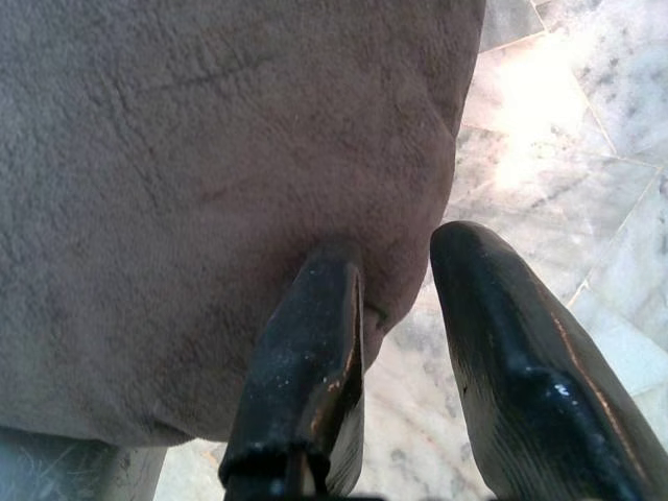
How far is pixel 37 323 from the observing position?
0.091 metres

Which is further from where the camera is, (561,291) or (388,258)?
(561,291)

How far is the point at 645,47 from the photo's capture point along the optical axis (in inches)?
28.22

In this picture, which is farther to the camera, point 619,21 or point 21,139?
point 619,21

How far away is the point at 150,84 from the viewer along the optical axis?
8.7 centimetres

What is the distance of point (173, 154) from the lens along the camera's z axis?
9.1cm

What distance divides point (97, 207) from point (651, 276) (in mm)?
874

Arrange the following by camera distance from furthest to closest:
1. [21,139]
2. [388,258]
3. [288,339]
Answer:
[388,258], [21,139], [288,339]

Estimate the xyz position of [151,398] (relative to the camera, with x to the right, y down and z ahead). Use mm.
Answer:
(-43, 37, 99)

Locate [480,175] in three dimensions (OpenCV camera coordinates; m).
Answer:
(0.241, -0.109, 0.677)

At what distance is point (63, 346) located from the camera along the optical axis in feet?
0.309

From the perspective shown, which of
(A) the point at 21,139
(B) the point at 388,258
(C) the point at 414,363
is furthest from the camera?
(C) the point at 414,363

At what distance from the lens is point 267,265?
9.7 centimetres

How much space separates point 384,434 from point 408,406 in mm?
58

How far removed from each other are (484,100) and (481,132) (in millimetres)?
52

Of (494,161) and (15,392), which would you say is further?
(494,161)

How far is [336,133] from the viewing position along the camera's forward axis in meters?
0.103

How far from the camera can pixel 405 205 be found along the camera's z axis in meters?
0.112

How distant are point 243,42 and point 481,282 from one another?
7.0 cm

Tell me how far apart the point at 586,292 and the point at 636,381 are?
18.0cm

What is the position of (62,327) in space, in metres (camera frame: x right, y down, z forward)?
(-0.060, 0.019, 0.092)

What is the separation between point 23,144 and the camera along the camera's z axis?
0.084 m
